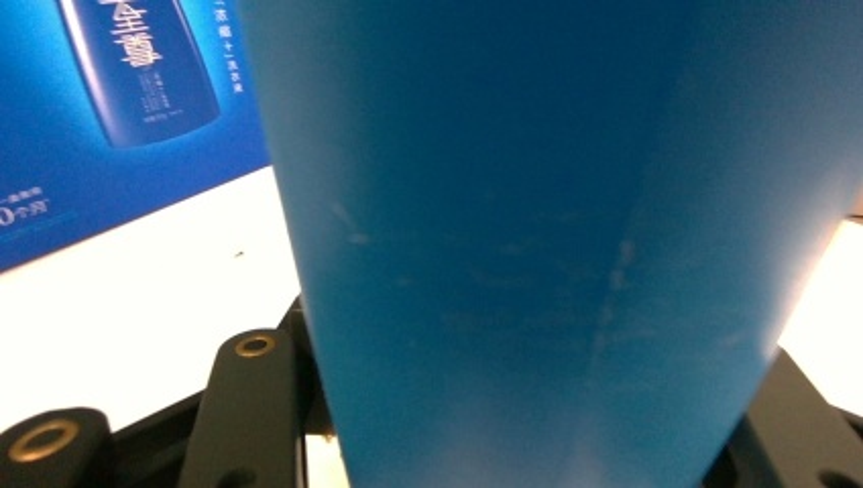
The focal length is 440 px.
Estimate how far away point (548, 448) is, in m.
0.062
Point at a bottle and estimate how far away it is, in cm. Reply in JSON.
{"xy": [131, 35], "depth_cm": 23.7}
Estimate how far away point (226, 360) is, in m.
0.075
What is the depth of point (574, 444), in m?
0.061
